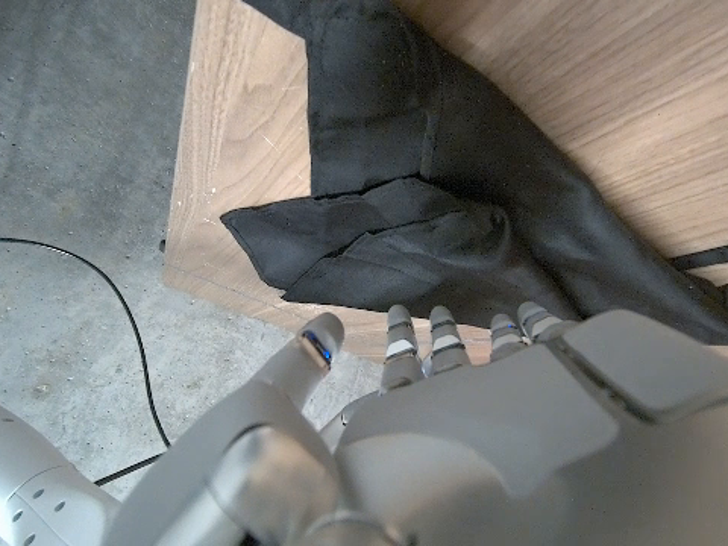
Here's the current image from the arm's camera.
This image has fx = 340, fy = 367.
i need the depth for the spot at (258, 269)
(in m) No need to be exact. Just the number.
0.43
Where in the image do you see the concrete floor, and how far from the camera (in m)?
(28, 197), 0.81 m
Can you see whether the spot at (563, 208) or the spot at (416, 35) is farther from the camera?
spot at (563, 208)
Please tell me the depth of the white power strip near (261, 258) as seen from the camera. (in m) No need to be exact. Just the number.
Not found
